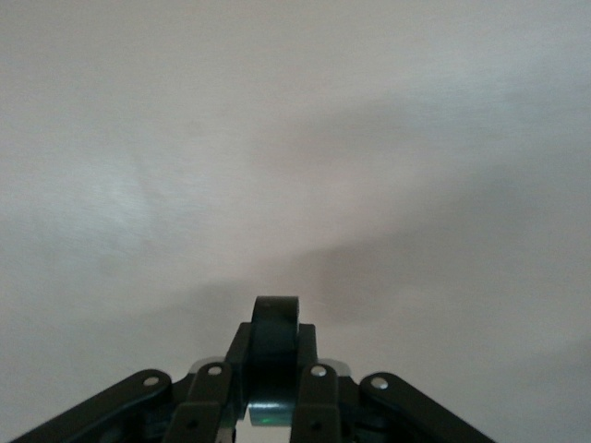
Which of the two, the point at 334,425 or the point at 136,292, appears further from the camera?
the point at 136,292

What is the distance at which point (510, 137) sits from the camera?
0.216 metres

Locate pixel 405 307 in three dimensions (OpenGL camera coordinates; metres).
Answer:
(0.070, -0.054, -0.232)

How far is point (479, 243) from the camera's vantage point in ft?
0.742

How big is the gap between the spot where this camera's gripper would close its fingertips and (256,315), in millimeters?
35

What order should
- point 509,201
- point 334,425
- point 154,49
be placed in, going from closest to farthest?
point 334,425
point 154,49
point 509,201

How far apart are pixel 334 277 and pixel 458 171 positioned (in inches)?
3.95

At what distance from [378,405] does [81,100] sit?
22.0cm

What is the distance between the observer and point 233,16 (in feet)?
0.657

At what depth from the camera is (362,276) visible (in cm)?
22.8

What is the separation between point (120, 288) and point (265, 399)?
0.142 metres

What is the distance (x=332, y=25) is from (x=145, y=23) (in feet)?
0.347

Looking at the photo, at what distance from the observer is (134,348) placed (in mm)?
232

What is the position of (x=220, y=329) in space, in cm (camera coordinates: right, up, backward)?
(-5.1, -6.8, -23.2)

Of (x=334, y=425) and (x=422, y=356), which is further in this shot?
(x=422, y=356)

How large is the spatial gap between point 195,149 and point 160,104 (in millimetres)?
32

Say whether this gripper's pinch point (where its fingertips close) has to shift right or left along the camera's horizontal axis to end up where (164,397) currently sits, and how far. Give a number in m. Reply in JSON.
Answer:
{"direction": "left", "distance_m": 0.030}

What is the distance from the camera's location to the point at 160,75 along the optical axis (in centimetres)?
20.4

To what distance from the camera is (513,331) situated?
23.7 cm

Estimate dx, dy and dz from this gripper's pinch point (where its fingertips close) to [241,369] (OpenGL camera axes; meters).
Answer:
(-0.009, 0.012, 0.040)

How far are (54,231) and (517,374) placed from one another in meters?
0.317

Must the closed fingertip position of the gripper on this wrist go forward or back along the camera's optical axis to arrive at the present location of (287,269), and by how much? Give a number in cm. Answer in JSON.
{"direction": "forward", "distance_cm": 6.2}

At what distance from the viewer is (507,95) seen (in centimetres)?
21.1

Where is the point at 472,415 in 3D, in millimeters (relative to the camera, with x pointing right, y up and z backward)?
(121, -133, -247)

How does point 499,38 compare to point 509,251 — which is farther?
point 509,251

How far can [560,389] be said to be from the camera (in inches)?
9.66

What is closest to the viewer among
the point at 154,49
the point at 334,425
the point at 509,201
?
the point at 334,425
